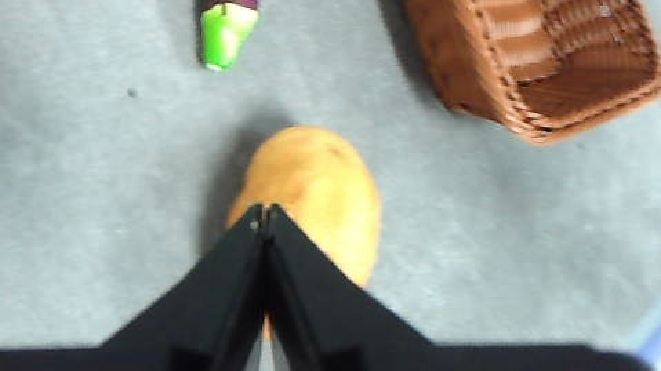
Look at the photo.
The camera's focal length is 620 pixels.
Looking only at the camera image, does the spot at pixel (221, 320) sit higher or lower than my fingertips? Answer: lower
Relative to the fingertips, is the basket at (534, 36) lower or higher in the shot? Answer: higher
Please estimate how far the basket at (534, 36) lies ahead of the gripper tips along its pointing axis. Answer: 337 mm
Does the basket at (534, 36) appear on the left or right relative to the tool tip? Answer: right
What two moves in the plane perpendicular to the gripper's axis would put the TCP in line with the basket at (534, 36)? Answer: right by 200 mm and down by 48 mm
